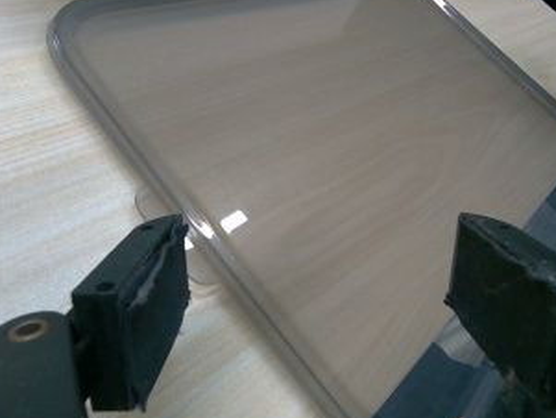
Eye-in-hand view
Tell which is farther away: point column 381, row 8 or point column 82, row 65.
Point column 381, row 8 sits farther back.
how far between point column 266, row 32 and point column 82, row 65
The distance is about 10.8cm.
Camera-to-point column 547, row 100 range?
It's roughly 32.8cm from the lens.
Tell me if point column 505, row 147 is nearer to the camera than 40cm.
yep
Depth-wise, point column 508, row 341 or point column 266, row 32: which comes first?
That's point column 508, row 341.
